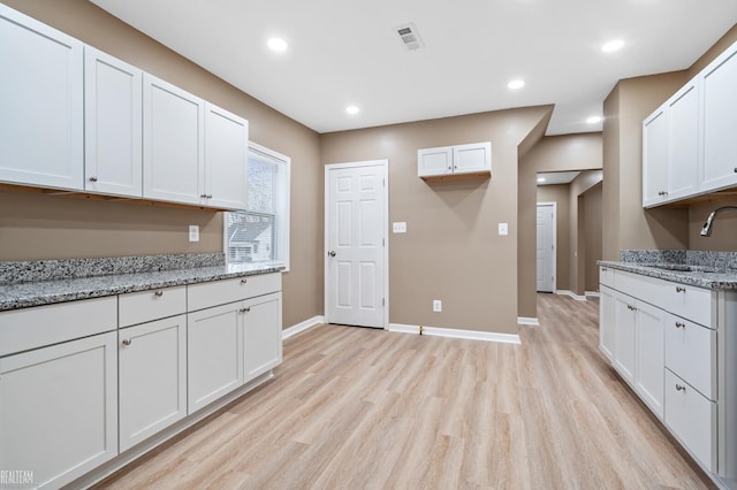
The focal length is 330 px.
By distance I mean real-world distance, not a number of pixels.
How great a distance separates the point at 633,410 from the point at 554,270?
5675 millimetres

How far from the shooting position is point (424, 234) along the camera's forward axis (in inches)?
164

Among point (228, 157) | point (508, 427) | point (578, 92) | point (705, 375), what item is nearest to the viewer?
point (705, 375)

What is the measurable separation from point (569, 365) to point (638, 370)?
0.85 meters

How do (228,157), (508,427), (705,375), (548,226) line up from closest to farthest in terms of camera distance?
(705,375) < (508,427) < (228,157) < (548,226)

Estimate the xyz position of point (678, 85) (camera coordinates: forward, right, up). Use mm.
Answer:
(2965, 2802, 1440)

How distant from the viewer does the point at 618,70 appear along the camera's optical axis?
9.72 feet

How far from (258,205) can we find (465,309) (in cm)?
273

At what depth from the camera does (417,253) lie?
13.8 ft

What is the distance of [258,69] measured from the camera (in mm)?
2947

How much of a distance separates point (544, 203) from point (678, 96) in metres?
5.36

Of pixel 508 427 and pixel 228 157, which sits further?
pixel 228 157

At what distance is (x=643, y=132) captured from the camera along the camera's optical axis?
3.02 meters

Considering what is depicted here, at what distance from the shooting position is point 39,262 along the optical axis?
5.91 feet

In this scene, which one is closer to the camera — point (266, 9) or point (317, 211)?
point (266, 9)

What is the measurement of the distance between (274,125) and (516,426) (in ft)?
12.1

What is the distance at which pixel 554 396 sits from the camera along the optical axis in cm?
245

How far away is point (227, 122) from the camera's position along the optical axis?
2.66 meters

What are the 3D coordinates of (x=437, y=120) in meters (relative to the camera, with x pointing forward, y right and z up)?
(4.14, 0.86, 1.58)

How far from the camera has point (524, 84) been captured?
3.22m

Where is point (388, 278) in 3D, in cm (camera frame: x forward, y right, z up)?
(432, 27, -45)

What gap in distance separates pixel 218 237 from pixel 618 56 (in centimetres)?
379

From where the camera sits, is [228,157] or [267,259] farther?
[267,259]
